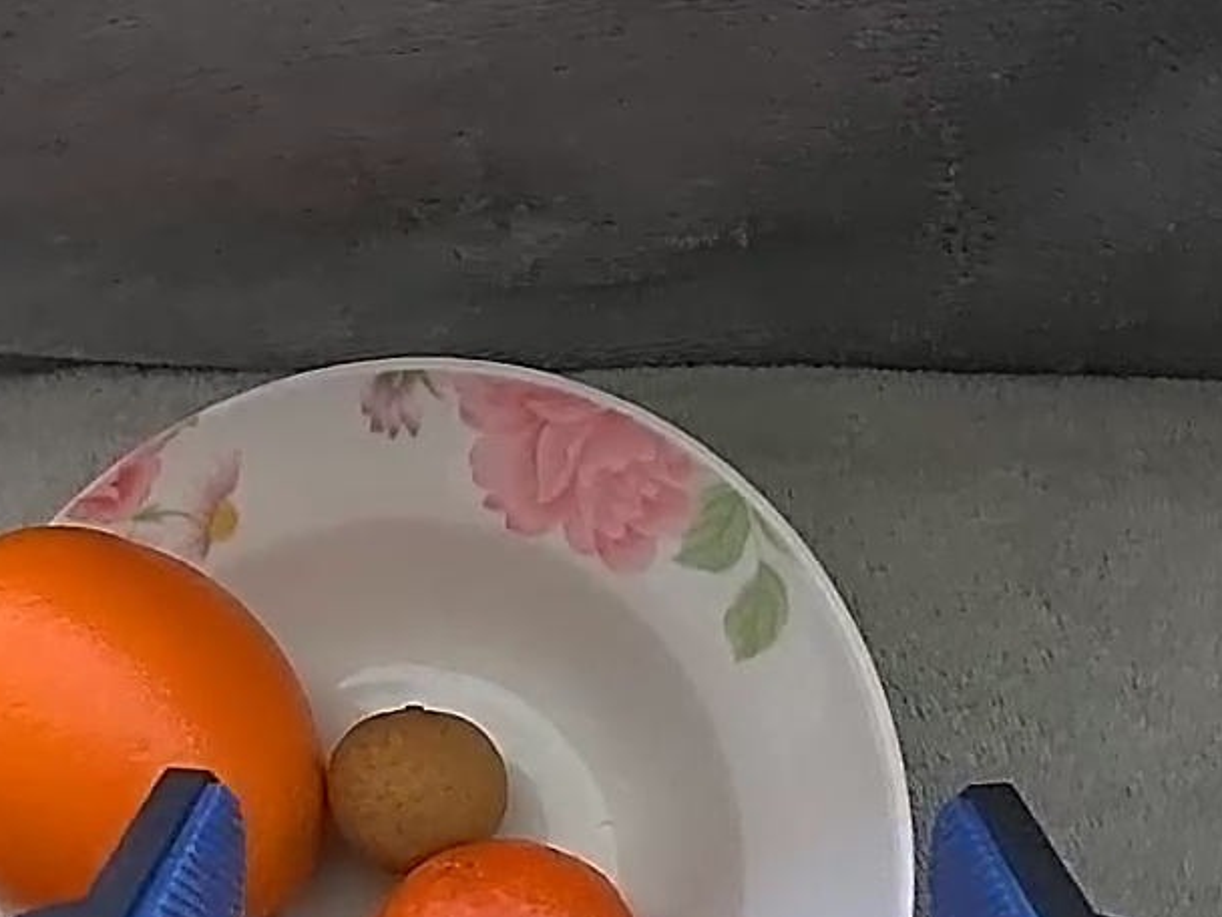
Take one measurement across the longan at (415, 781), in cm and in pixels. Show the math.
Physical span ≈ 2.8 cm
Opposite edges: (332, 816), (497, 747)
Span in the image = √((497 - 332)² + (816 - 747)²) = 179 px
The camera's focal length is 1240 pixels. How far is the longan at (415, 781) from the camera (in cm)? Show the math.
Depth = focal length · physical span / span in the image = 1240 · 2.8 / 179 = 19.4 cm
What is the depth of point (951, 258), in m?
0.194
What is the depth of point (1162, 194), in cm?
16.6
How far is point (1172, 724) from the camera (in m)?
0.180
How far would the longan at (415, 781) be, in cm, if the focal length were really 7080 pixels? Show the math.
Depth = focal length · physical span / span in the image = 7080 · 2.8 / 179 = 110.7 cm
